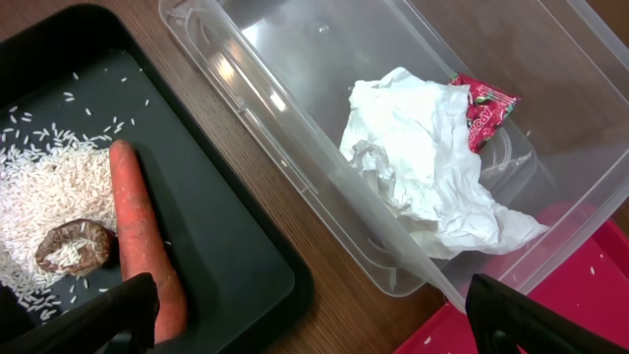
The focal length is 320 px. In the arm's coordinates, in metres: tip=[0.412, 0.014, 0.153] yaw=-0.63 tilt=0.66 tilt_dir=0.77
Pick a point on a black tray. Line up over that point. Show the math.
Black tray: at (236, 245)
Spot straight below the gripper: (285, 258)
Error right in the image ≈ -0.039 m
Error up in the image ≈ 0.010 m
Image right, in the arm's axes = (cos(yaw), sin(yaw)) = (cos(-0.63), sin(-0.63)) = (0.808, -0.589)
Image up, in the arm's axes = (-sin(yaw), cos(yaw)) = (0.589, 0.808)
Move = error right × image right + error up × image up = -0.039 × (0.808, -0.589) + 0.010 × (0.589, 0.808) = (-0.026, 0.031) m
Goal = tip + move = (0.412, 0.014) + (-0.026, 0.031) = (0.386, 0.045) m
Distance to move = √((-0.026)² + 0.031²) = 0.040 m
Lined up to begin with (within 0.02 m)? 0.040 ≥ 0.02, so no
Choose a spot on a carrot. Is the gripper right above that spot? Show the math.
Carrot: at (142, 231)
Spot straight below the gripper: (285, 258)
Error right in the image ≈ -0.100 m
Error up in the image ≈ 0.019 m
Image right, in the arm's axes = (cos(yaw), sin(yaw)) = (cos(-0.63), sin(-0.63)) = (0.808, -0.589)
Image up, in the arm's axes = (-sin(yaw), cos(yaw)) = (0.589, 0.808)
Move = error right × image right + error up × image up = -0.100 × (0.808, -0.589) + 0.019 × (0.589, 0.808) = (-0.070, 0.074) m
Goal = tip + move = (0.412, 0.014) + (-0.070, 0.074) = (0.342, 0.088) m
Distance to move = √((-0.070)² + 0.074²) = 0.102 m
Lined up (within 0.02 m)? 0.102 ≥ 0.02, so no
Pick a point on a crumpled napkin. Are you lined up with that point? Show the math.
Crumpled napkin: at (423, 168)
Spot straight below the gripper: (285, 258)
Error right in the image ≈ 0.086 m
Error up in the image ≈ 0.063 m
Image right, in the arm's axes = (cos(yaw), sin(yaw)) = (cos(-0.63), sin(-0.63)) = (0.808, -0.589)
Image up, in the arm's axes = (-sin(yaw), cos(yaw)) = (0.589, 0.808)
Move = error right × image right + error up × image up = 0.086 × (0.808, -0.589) + 0.063 × (0.589, 0.808) = (0.107, 0.000) m
Goal = tip + move = (0.412, 0.014) + (0.107, 0.000) = (0.519, 0.014) m
Distance to move = √(0.107² + 0.000²) = 0.107 m
Lined up (within 0.02 m)? 0.107 ≥ 0.02, so no
